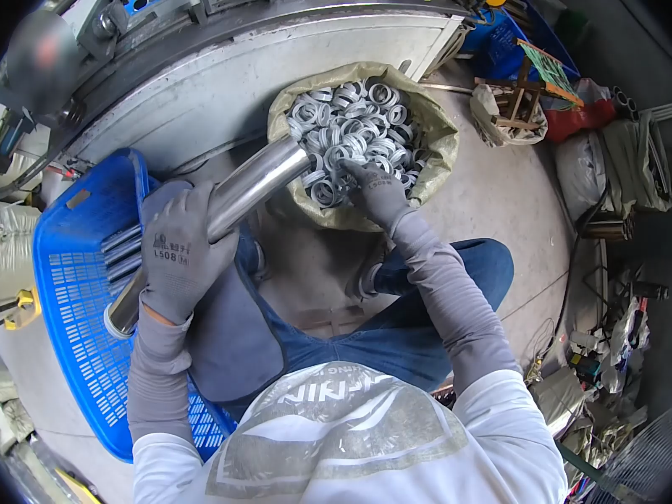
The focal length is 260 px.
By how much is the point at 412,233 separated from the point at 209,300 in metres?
0.315

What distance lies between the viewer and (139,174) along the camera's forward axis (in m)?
0.413

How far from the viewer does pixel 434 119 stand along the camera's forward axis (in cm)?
56.1

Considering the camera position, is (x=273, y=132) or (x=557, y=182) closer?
(x=273, y=132)

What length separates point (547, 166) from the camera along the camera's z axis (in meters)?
0.942

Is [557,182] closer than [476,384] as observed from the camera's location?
No

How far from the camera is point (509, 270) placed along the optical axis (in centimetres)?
42.0

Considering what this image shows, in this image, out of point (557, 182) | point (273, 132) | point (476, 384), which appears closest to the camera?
point (476, 384)

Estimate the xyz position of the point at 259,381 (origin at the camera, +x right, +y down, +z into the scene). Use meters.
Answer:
(-0.122, 0.203, 0.360)

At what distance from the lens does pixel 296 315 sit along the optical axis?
0.834 metres

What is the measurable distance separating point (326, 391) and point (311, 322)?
0.521 meters

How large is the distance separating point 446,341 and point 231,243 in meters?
0.331

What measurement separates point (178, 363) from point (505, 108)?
1.283 m

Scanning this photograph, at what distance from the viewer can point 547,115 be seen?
0.832 meters

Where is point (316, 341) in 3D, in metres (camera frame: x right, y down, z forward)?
(-0.036, 0.167, 0.465)

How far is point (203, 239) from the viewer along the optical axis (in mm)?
241

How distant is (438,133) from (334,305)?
0.615 metres

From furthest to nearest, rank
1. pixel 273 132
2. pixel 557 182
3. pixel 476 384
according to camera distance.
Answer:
pixel 557 182 → pixel 273 132 → pixel 476 384

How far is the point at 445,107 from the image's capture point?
2.983ft

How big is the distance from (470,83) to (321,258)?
1088mm

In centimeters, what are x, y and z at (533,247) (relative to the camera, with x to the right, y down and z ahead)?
(93.0, -3.4, 95.9)

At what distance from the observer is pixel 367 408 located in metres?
0.254
